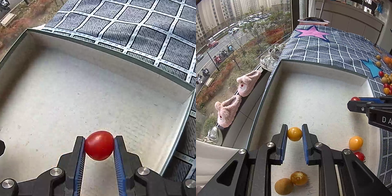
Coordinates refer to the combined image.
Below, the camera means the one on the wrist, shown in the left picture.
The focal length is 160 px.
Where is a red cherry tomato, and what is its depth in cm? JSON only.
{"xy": [99, 145], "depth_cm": 11.1}
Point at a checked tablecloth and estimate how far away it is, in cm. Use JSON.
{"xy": [167, 10], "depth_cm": 18.9}
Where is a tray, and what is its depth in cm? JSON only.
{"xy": [110, 54], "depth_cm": 14.4}
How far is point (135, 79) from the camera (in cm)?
15.4
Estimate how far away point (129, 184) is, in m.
0.072
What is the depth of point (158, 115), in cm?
14.2
